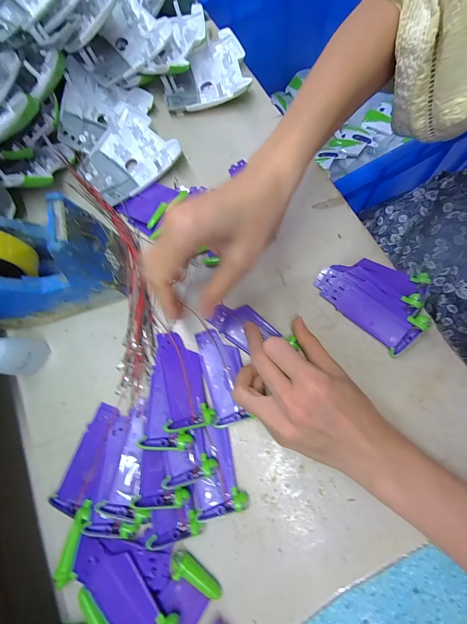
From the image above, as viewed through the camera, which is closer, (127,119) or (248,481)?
(248,481)

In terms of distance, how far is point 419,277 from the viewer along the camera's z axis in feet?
0.817

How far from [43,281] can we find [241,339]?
18.9 centimetres

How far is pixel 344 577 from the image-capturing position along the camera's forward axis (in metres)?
0.202

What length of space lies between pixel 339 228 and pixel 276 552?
30.1cm

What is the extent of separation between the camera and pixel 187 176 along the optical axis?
317 millimetres

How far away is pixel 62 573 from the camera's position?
21.0 cm

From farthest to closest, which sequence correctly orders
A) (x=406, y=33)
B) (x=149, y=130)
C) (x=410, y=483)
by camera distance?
(x=149, y=130), (x=406, y=33), (x=410, y=483)

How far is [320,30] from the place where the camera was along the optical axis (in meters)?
0.615

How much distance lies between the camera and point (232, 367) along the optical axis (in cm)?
24.9

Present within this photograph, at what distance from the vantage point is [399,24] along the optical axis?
0.200 metres

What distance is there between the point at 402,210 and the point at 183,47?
0.346m

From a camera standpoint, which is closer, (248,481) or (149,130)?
(248,481)

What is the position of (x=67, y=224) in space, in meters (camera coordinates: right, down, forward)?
(-0.132, -0.070, 0.209)

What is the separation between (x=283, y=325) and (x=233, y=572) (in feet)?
0.680

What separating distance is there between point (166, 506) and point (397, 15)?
0.425 m

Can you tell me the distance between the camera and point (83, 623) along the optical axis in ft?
0.681

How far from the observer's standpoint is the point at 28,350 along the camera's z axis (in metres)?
0.247

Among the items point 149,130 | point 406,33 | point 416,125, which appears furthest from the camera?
point 149,130

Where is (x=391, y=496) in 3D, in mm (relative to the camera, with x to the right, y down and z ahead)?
(111, 129, 184)

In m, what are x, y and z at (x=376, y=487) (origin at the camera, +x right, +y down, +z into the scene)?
(0.102, 0.126, 0.187)

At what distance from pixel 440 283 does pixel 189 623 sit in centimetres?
41.9

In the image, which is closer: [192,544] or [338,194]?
[192,544]
